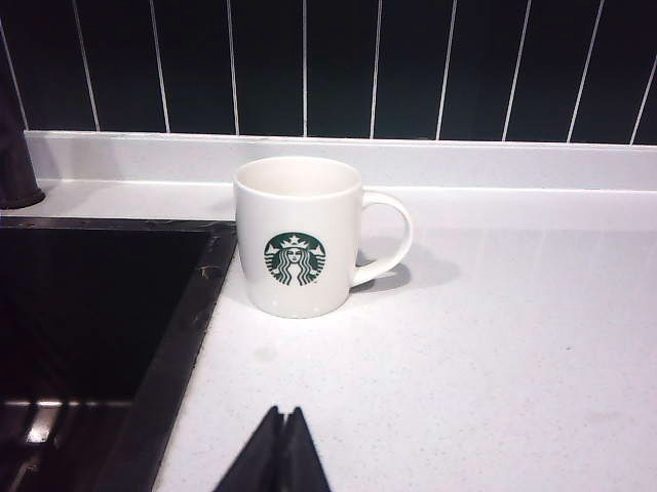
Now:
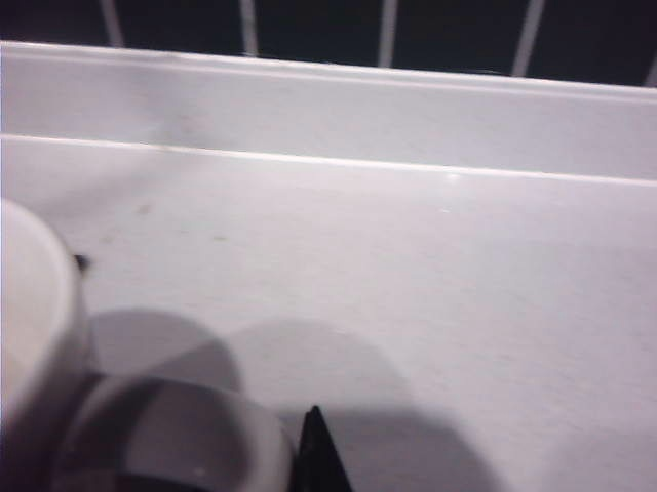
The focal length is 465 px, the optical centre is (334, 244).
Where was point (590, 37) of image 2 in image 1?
[468, 119]
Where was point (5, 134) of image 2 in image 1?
[171, 181]
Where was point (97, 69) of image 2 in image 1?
[229, 145]
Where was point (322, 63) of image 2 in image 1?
[340, 137]
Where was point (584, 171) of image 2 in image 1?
[478, 185]
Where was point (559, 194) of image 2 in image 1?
[465, 195]
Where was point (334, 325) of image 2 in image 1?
[362, 238]
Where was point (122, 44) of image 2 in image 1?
[240, 134]
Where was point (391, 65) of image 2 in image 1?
[374, 137]
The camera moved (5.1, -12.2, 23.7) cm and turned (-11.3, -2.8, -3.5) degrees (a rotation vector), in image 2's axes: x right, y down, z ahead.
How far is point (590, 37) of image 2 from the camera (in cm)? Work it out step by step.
Same point in image 1: (468, 119)
Lens distortion: small
With the camera's turn undone = (468, 119) rotated by (11.3, 2.8, 3.5) degrees = (515, 21)
Disparity in x = 515 - 590 = -75 px
Pixels from centre = 515 - 334 = 181 px
Depth = (focal length * move right - pixels from centre * move ahead) / disparity = (465 * 5.1 - 181 * 23.7) / (-75) = (2371.5 - 4289.7) / (-75) = -1918.2 / (-75) = 25.6 cm
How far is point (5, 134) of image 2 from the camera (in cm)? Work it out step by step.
Same point in image 1: (171, 181)
Lens distortion: small
With the camera's turn undone = (171, 181) rotated by (11.3, 2.8, 3.5) degrees = (196, 76)
Disparity in x = 196 - 5 = 191 px
Pixels from centre = 196 - 334 = -138 px
Depth = (focal length * move right - pixels from centre * move ahead) / disparity = (465 * 5.1 - (-138) * 23.7) / 191 = (2371.5 - (-3270.6)) / 191 = 5642.1 / 191 = 29.5 cm
